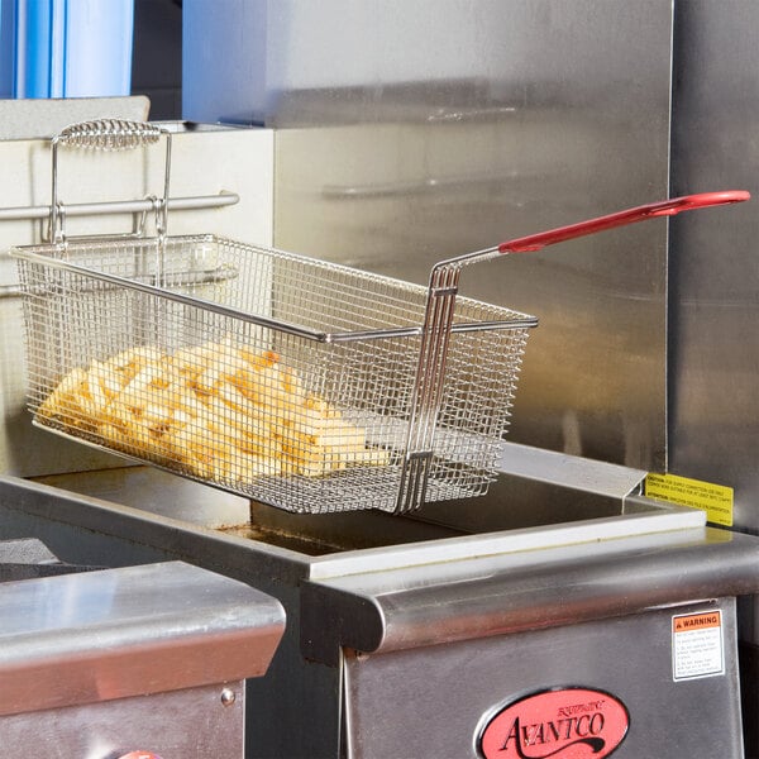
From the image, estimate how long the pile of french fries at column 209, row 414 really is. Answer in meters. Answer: 0.295 m
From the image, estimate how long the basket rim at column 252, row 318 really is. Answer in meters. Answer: 0.463 m
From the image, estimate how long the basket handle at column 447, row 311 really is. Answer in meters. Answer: 0.388 m
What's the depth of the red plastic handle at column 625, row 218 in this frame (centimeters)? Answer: 182.1 cm
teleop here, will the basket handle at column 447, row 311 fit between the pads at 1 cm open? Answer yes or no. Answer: no
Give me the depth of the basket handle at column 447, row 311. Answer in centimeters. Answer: 194.5 cm
